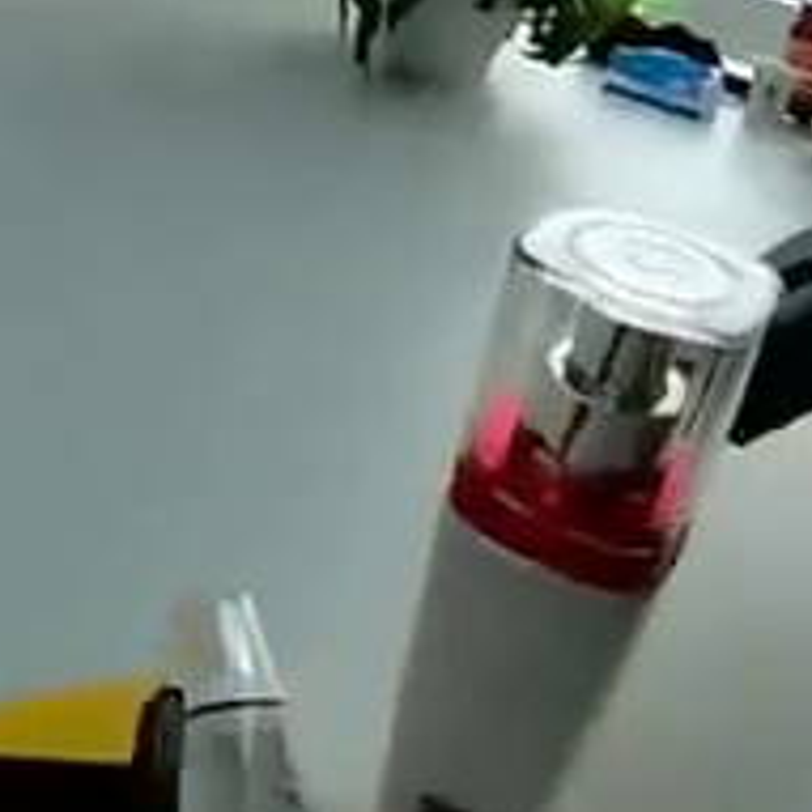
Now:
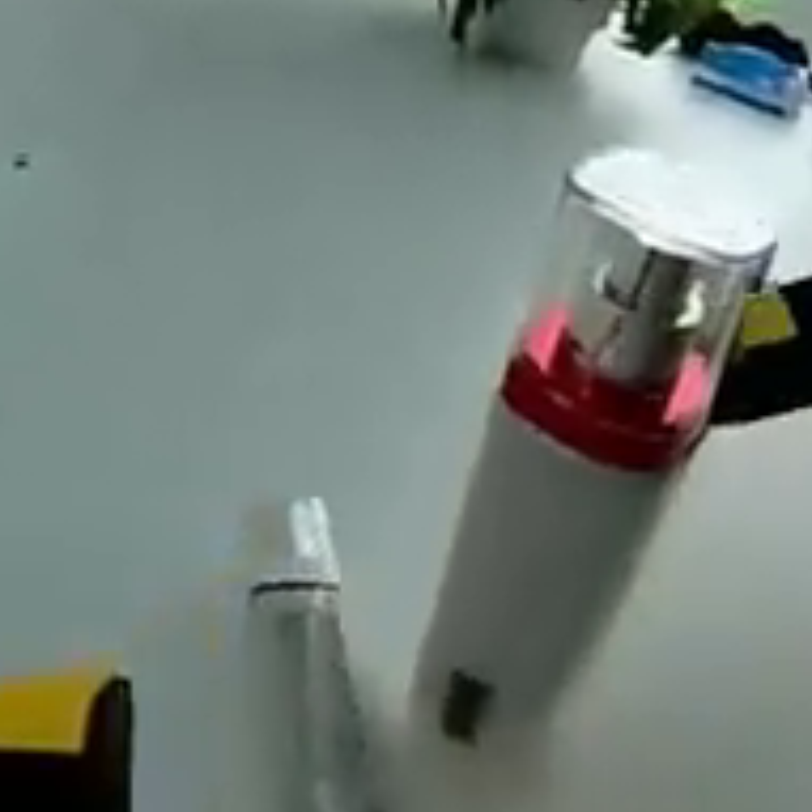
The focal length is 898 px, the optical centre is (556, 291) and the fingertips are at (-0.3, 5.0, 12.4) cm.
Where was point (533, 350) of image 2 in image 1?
[484, 447]
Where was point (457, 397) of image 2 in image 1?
[400, 467]
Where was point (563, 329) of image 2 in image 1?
[519, 421]
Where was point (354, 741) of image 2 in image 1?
out of view
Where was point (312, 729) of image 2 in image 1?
out of view
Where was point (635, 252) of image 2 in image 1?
[600, 329]
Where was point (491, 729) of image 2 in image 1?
out of view
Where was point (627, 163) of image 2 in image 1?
[582, 225]
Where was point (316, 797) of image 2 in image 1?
out of view
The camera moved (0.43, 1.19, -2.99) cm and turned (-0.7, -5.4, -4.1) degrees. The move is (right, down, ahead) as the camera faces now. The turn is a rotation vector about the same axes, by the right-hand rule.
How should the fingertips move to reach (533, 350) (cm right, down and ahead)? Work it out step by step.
Same point in image 1: (484, 447)
Lens distortion: small
With the camera's turn undone = (484, 447) rotated by (0.7, 5.4, 4.1) degrees = (558, 433)
Shift in y = 433 - 350 = 83 px
Pixels from centre = 433 - 291 = 142 px
Depth = (focal length * move down - pixels from centre * move ahead) / shift = (898 * 1.19 - 142 * (-2.99)) / 83 = (1068.62 - (-424.58)) / 83 = 1493.2 / 83 = 18.0 cm
Right of the camera = (x - centre x) * depth / focal length = (533 - 556) * 18.0 / 898 = -0.5 cm
Down from the camera = (y - centre y) * depth / focal length = (350 - 291) * 18.0 / 898 = 1.2 cm
Offset = (right, down, depth) - fingertips = (-0.5, 1.2, 18.0) - (-0.3, 5.0, 12.4) = (-0.2, -3.8, 5.6) cm
Would closing now pinch that exact spot? no
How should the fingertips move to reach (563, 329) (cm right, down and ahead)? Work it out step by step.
Same point in image 1: (519, 421)
Lens distortion: small
With the camera's turn undone = (519, 421) rotated by (0.7, 5.4, 4.1) degrees = (595, 410)
Shift in y = 410 - 329 = 81 px
Pixels from centre = 410 - 291 = 119 px
Depth = (focal length * move down - pixels from centre * move ahead) / shift = (898 * 1.19 - 119 * (-2.99)) / 81 = (1068.62 - (-355.81)) / 81 = 1424.43 / 81 = 17.6 cm
Right of the camera = (x - centre x) * depth / focal length = (563 - 556) * 17.6 / 898 = 0.1 cm
Down from the camera = (y - centre y) * depth / focal length = (329 - 291) * 17.6 / 898 = 0.7 cm
Offset = (right, down, depth) - fingertips = (0.1, 0.7, 17.6) - (-0.3, 5.0, 12.4) = (0.4, -4.3, 5.2) cm
Would closing now pinch that exact spot? no
